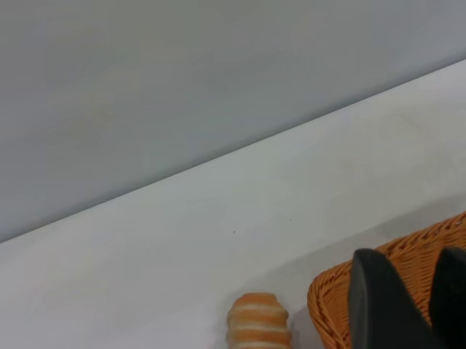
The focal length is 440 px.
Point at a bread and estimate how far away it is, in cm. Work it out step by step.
Pixel: (259, 328)
Opposite edges: (227, 321), (287, 321)
Apparent size = 287 − 227 = 60 px
Actual size ≈ 6.0 cm
Distance = focal length × actual size ÷ apparent size = 440 × 6.0 ÷ 60 = 44.0 cm
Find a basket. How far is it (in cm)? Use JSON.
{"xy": [330, 290], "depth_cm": 40.4}
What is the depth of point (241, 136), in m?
0.65
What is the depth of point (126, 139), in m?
0.56
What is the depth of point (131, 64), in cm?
48.7
